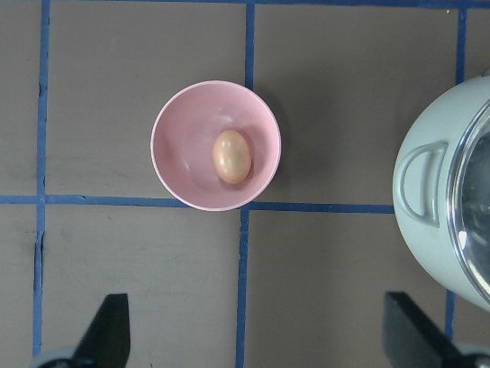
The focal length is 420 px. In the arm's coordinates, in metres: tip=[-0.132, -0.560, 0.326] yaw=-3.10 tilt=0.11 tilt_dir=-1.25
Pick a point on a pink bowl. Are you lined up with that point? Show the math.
Pink bowl: pixel (207, 108)
Going straight down, the gripper lands at: (241, 210)
Offset right in the picture ~ -0.038 m
Offset up in the picture ~ 0.109 m
Picture right, in the arm's axes = (cos(yaw), sin(yaw)) = (cos(-3.10), sin(-3.10)) = (-0.999, -0.042)
Picture up, in the arm's axes = (-sin(yaw), cos(yaw)) = (0.042, -0.999)
Move = offset right * picture right + offset up * picture up = -0.038 * (-0.999, -0.042) + 0.109 * (0.042, -0.999) = (0.043, -0.107) m
Target = tip + move = (-0.132, -0.560) + (0.043, -0.107) = (-0.089, -0.667) m
Distance to move = sqrt(0.043**2 + (-0.107)**2) = 0.115 m
Lined up (within 0.02 m)? 0.115 >= 0.02, so no
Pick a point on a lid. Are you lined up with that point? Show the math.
Lid: pixel (477, 173)
Going straight down, the gripper lands at: (241, 210)
Offset right in the picture ~ 0.253 m
Offset up in the picture ~ 0.036 m
Picture right, in the arm's axes = (cos(yaw), sin(yaw)) = (cos(-3.10), sin(-3.10)) = (-0.999, -0.042)
Picture up, in the arm's axes = (-sin(yaw), cos(yaw)) = (0.042, -0.999)
Move = offset right * picture right + offset up * picture up = 0.253 * (-0.999, -0.042) + 0.036 * (0.042, -0.999) = (-0.251, -0.047) m
Target = tip + move = (-0.132, -0.560) + (-0.251, -0.047) = (-0.383, -0.607) m
Distance to move = sqrt((-0.251)**2 + (-0.047)**2) = 0.255 m
Lined up (within 0.02 m)? 0.255 >= 0.02, so no
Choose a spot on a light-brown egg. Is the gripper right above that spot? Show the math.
Light-brown egg: pixel (231, 153)
Going straight down, the gripper lands at: (241, 210)
Offset right in the picture ~ -0.011 m
Offset up in the picture ~ 0.058 m
Picture right, in the arm's axes = (cos(yaw), sin(yaw)) = (cos(-3.10), sin(-3.10)) = (-0.999, -0.042)
Picture up, in the arm's axes = (-sin(yaw), cos(yaw)) = (0.042, -0.999)
Move = offset right * picture right + offset up * picture up = -0.011 * (-0.999, -0.042) + 0.058 * (0.042, -0.999) = (0.013, -0.057) m
Target = tip + move = (-0.132, -0.560) + (0.013, -0.057) = (-0.119, -0.617) m
Distance to move = sqrt(0.013**2 + (-0.057)**2) = 0.058 m
Lined up (within 0.02 m)? 0.058 >= 0.02, so no
